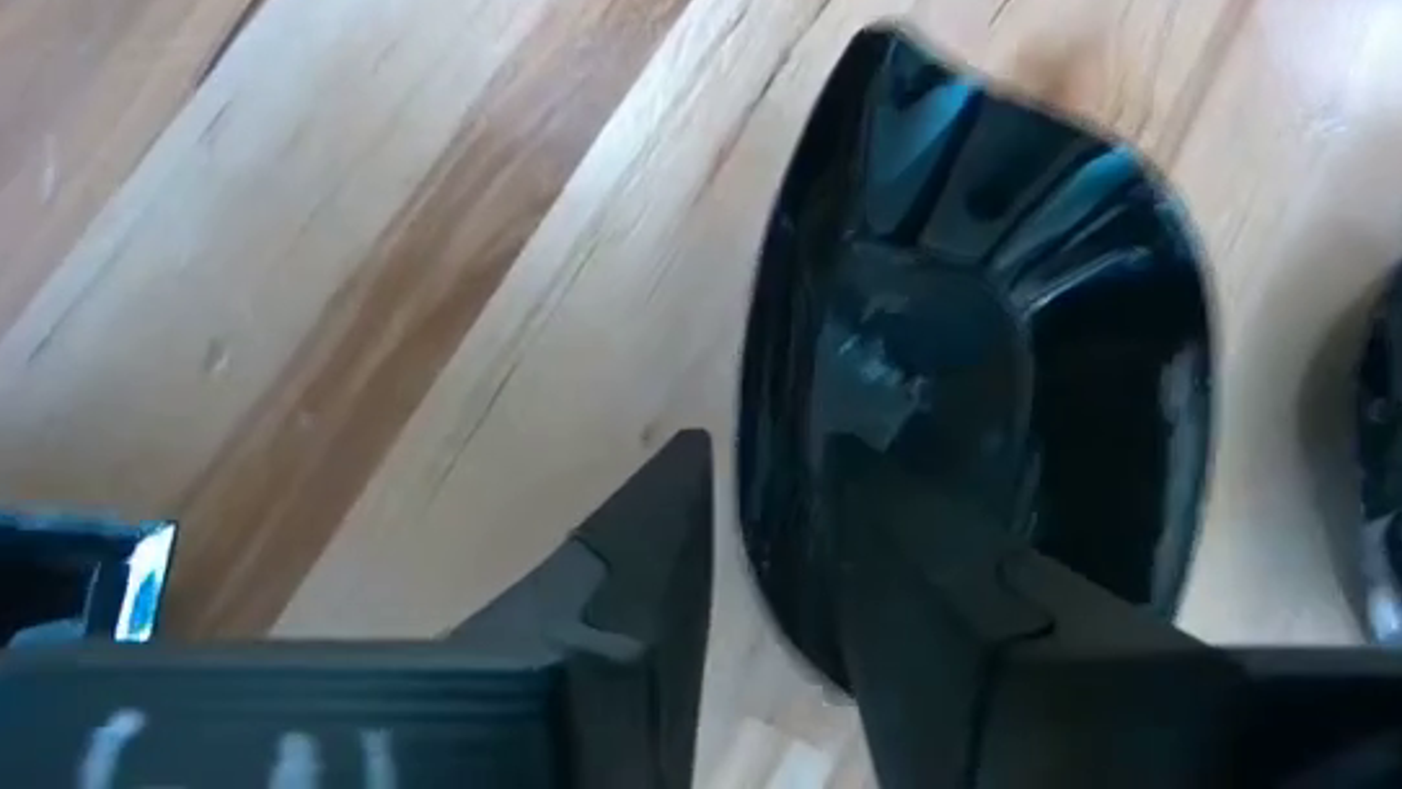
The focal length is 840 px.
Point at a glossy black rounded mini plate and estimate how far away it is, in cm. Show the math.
Pixel: (976, 337)
Opposite edges: (746, 358), (1209, 358)
Span in pixels = 1209 - 746 = 463 px
Real span ≈ 7.1 cm
Distance from the camera = focal length × real span / span in pixels = 840 × 7.1 / 463 = 12.9 cm
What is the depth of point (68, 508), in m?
0.10
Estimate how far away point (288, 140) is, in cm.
10.7
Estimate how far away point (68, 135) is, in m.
0.10
